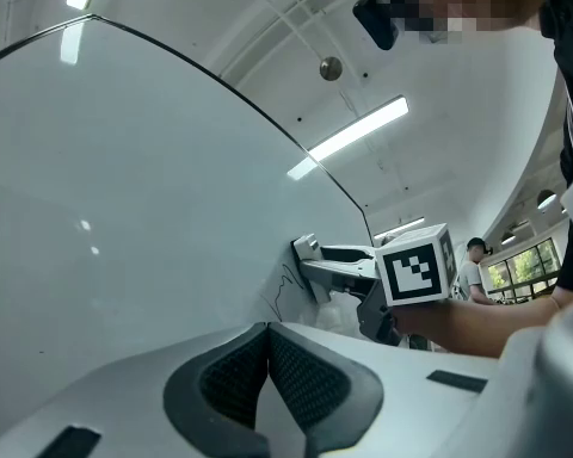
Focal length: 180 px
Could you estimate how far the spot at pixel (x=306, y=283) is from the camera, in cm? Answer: 30.1
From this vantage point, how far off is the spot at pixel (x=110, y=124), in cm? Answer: 12.8
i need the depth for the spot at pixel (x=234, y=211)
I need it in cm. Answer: 23.3
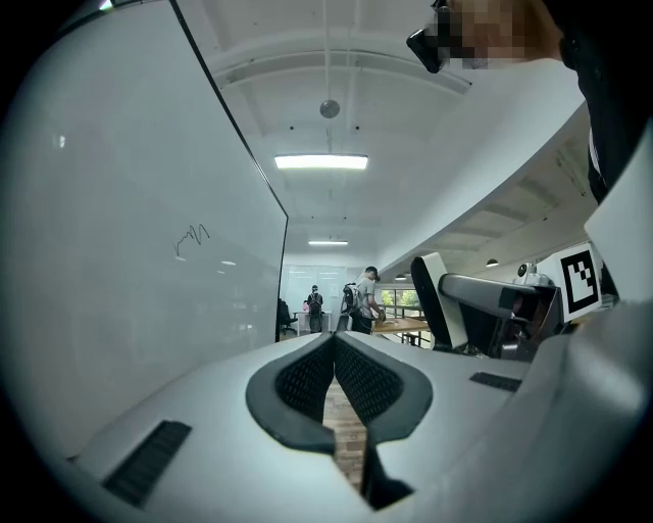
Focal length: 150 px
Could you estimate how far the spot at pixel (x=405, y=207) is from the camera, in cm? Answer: 338.5
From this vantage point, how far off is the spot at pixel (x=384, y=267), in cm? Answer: 473.4
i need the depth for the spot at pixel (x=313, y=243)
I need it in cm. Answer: 538.7
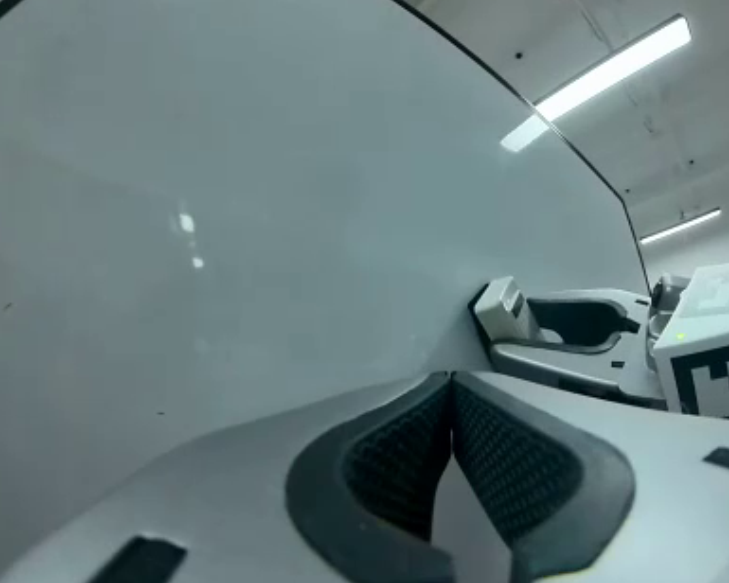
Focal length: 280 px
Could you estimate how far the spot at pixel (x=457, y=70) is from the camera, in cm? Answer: 32.0
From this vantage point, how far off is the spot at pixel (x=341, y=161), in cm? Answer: 20.5
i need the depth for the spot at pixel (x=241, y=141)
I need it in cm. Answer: 17.3
